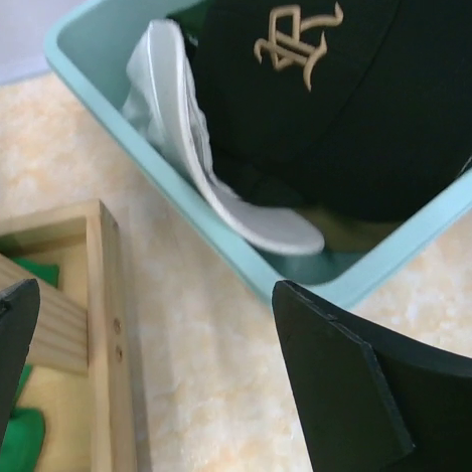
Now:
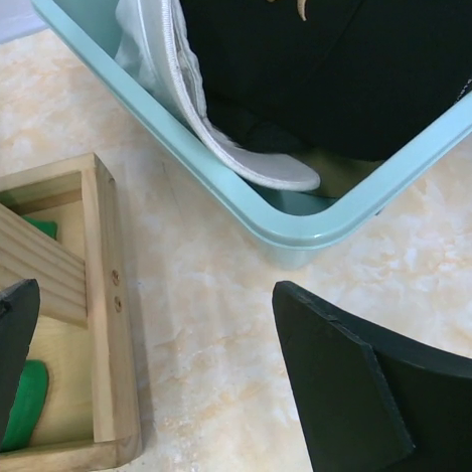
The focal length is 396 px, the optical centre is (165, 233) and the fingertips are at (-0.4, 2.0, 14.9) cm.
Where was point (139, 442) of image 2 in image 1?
out of view
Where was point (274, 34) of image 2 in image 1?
[279, 100]
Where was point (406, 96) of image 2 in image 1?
[409, 165]
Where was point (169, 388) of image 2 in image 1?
[168, 442]
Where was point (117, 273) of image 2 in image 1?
[118, 321]
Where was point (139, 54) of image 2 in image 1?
[149, 113]
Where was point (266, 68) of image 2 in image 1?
[271, 130]
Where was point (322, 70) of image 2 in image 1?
[326, 136]
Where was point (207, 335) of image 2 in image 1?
[208, 387]
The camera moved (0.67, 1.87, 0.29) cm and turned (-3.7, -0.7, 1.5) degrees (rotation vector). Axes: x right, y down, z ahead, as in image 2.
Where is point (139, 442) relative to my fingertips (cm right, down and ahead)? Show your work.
In image 1: out of view, so can't triangulate
Depth ≈ 27.9 cm
Right of the camera = (x - centre x) · depth / focal length = (139 - 165) · 27.9 / 396 = -1.8 cm
Down from the camera = (y - centre y) · depth / focal length = (442 - 233) · 27.9 / 396 = 14.7 cm
From the fingertips = (right, down, depth) - fingertips = (-1.8, 14.7, 27.9) - (-0.4, 2.0, 14.9) = (-1.4, 12.7, 13.0) cm
Is that point where the fingertips would close? no
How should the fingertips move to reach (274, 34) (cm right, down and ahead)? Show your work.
In image 1: (279, 100)
Lens distortion: small
Corrected for the turn = (279, 100) rotated by (3.7, 0.7, -1.5) degrees = (283, 67)
Disparity in y = 67 - 34 = 33 px
Pixels from centre = 67 - 233 = -166 px
Depth = (focal length · move down - pixels from centre · move ahead) / disparity = (396 · 1.87 - (-166) · 0.29) / 33 = (740.52 - (-48.14)) / 33 = 788.66 / 33 = 23.9 cm
Right of the camera ≈ 6.6 cm
Down from the camera ≈ -12.2 cm
From the fingertips = (right, down, depth) - fingertips = (6.6, -12.2, 23.9) - (-0.4, 2.0, 14.9) = (7.0, -14.2, 9.0) cm
Is that point where the fingertips would close? no
